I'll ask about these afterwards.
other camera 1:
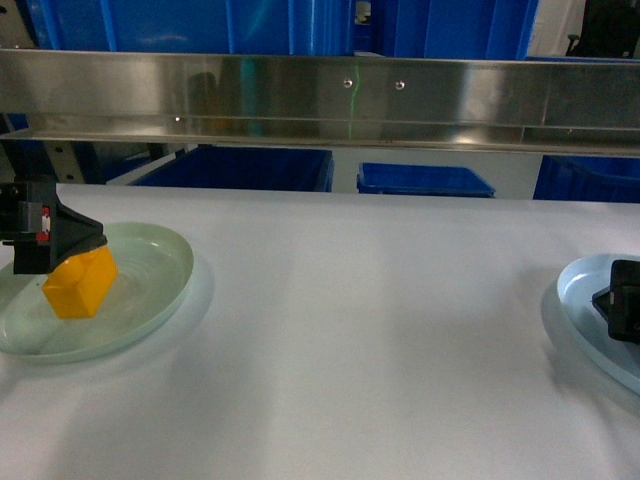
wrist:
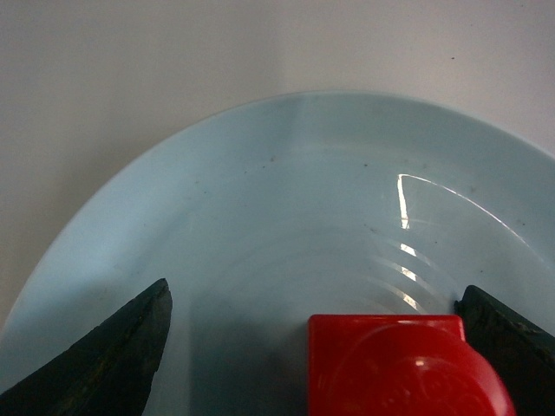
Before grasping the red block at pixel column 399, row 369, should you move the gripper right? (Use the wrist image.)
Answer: Yes
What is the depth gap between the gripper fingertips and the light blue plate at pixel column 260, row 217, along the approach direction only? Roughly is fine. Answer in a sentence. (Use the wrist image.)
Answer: Projected onto the approach axis, the distance from the fingertips to the light blue plate at pixel column 260, row 217 comes to 2 centimeters.
